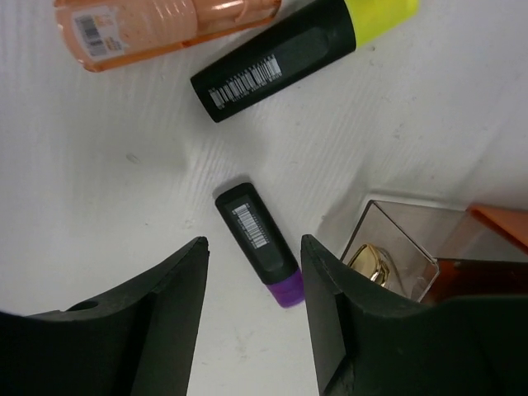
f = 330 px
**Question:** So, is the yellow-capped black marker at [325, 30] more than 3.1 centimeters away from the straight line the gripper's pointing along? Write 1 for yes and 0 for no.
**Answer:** 1

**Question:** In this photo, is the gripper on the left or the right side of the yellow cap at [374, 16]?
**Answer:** left

